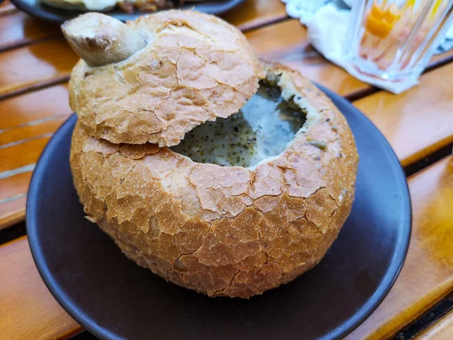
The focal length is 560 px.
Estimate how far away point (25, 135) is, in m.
0.418
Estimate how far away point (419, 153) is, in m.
0.415
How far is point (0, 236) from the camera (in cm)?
36.7
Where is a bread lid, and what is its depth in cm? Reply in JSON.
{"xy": [157, 74], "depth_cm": 29.7}
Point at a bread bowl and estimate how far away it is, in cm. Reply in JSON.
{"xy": [205, 195], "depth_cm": 28.5}
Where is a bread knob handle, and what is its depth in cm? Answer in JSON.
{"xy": [101, 38], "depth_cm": 28.7}
